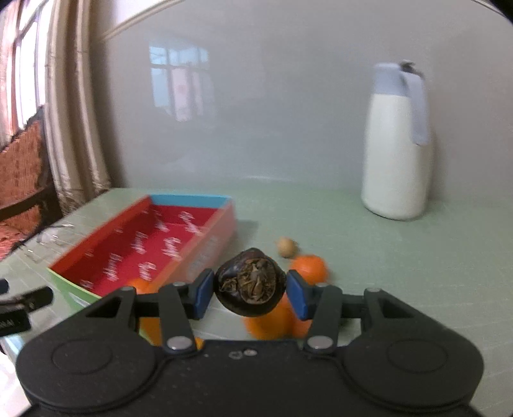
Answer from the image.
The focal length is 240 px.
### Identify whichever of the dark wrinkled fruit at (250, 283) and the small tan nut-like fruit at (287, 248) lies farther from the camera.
That would be the small tan nut-like fruit.

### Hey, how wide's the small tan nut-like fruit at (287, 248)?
The small tan nut-like fruit at (287, 248): about 0.030 m.

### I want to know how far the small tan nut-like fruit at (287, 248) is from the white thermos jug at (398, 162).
Estimated: 0.232 m.

